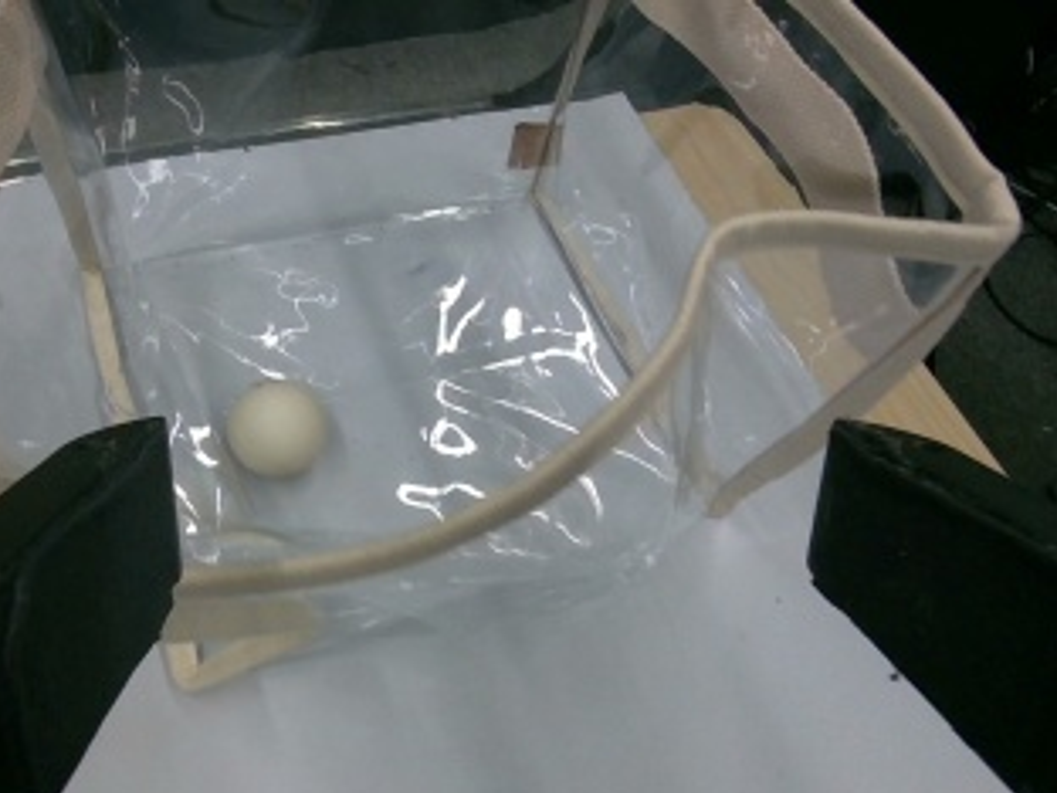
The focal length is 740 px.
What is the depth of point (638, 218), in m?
0.421
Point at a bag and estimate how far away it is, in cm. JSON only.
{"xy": [499, 262], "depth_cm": 39.3}
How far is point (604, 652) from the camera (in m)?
0.303
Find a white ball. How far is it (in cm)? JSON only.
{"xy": [276, 432], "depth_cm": 31.4}
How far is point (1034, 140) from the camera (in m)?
1.446
